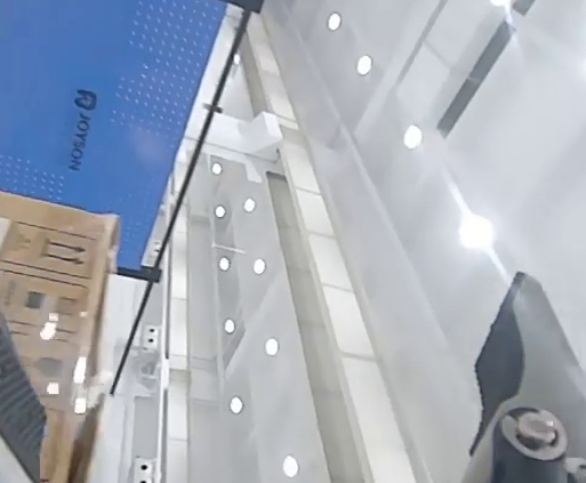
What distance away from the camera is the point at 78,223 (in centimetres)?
32.8

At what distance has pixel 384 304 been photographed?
387.51 inches

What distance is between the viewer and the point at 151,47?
7.051ft

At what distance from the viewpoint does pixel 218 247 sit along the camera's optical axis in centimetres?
1121.0

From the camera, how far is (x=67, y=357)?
263 mm

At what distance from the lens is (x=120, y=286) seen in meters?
2.821

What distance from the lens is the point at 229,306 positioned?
10679 mm

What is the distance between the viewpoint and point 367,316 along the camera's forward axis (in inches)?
391.17

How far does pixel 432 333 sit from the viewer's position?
365.07 inches

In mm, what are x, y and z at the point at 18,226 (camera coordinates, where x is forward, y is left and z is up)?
(309, 161, 9)
